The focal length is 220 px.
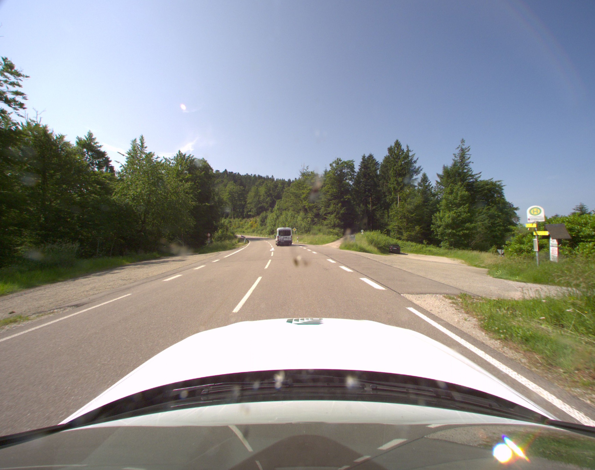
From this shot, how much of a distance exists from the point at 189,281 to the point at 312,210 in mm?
60625

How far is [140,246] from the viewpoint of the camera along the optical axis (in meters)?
29.4

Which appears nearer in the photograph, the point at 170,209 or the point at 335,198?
the point at 170,209

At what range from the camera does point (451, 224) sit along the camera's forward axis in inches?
1648

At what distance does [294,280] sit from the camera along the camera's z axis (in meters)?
7.41

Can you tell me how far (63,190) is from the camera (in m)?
23.1

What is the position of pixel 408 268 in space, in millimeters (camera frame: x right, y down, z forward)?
(5128, 1654, 10642)

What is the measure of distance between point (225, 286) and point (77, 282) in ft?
27.7

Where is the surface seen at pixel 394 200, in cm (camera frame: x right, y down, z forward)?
(2214, -777, 5320)

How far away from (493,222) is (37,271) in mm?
73227

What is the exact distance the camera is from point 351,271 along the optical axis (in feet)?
29.4

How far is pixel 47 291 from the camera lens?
8.68 m

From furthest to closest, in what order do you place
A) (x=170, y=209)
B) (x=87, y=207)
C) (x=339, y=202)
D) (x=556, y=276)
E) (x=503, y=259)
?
(x=339, y=202) → (x=170, y=209) → (x=87, y=207) → (x=503, y=259) → (x=556, y=276)

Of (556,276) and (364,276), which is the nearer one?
(556,276)

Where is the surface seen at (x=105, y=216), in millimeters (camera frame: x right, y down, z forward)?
(-20632, -1827, 23397)

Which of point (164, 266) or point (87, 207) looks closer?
point (164, 266)

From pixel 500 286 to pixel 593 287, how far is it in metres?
3.93

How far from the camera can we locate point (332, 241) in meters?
43.7

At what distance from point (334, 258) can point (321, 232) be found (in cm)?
3982

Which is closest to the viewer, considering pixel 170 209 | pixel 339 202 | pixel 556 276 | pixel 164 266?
pixel 556 276

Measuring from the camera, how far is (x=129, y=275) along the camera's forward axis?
11004 millimetres

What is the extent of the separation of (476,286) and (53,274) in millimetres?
19970

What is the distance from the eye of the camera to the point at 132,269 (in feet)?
44.6
